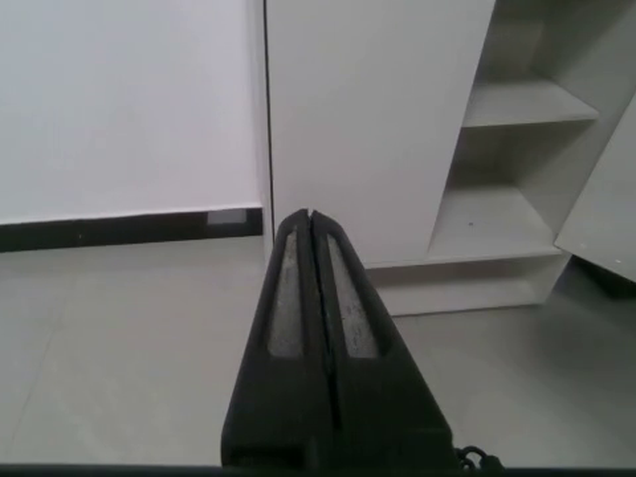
For pixel [51, 416] versus pixel [537, 138], closer to the camera is pixel [51, 416].
The floor at [51, 358] lies at roughly 0.524 m from the camera.
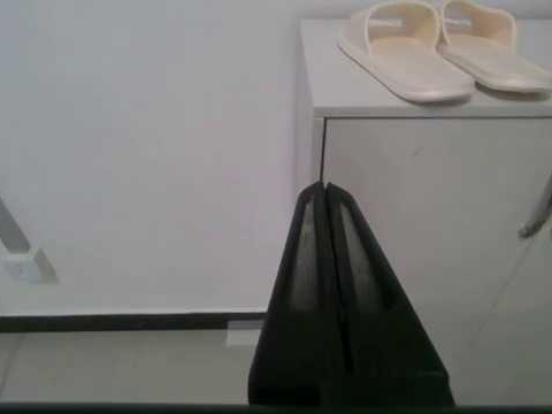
For the doors at [446, 230] versus pixel [117, 373], closer to the camera is the doors at [446, 230].
Pixel [453, 360] lies at roughly 0.454 m from the camera.
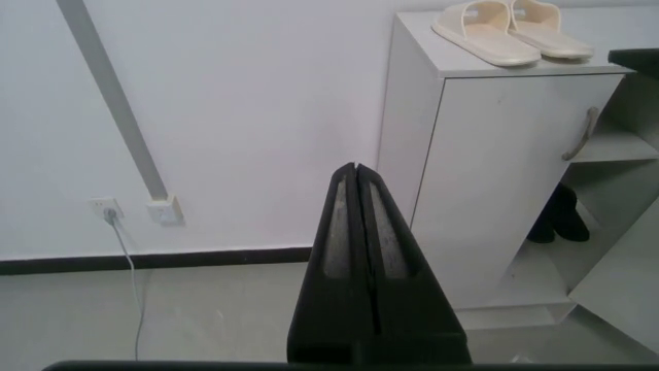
For the shelf at [617, 149] versus pixel [441, 114], closer to the camera is pixel [441, 114].
Pixel [383, 47] lies at roughly 0.510 m from the camera.
